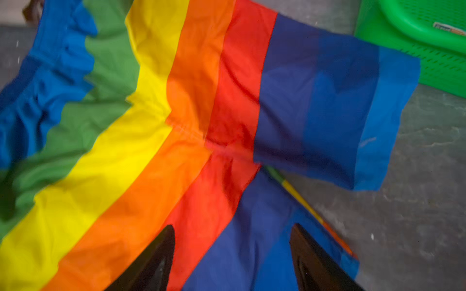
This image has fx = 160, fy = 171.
how to center the jaws on the green perforated basket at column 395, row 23? left or right, up or down, how much
Options: left by 181 mm, down by 114 mm | left by 181 mm, up by 114 mm | right by 181 mm, up by 114 mm | right by 181 mm, down by 114 mm

right by 181 mm, up by 114 mm

